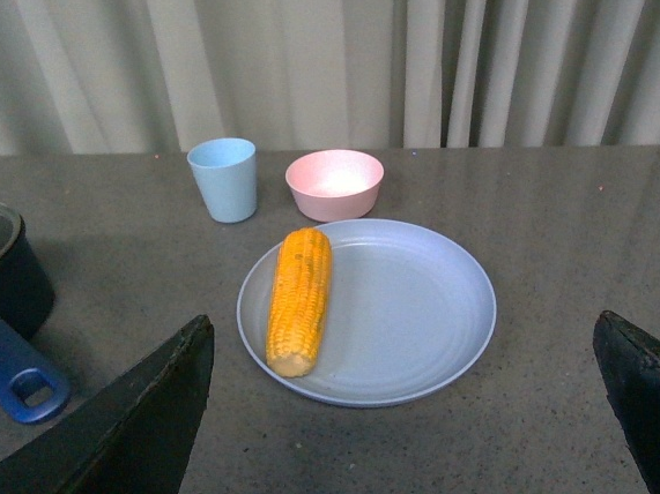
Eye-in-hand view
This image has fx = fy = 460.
- Compare the corn at column 298, row 306 and the plate at column 412, row 302: which is nearer the fingertips?
- the corn
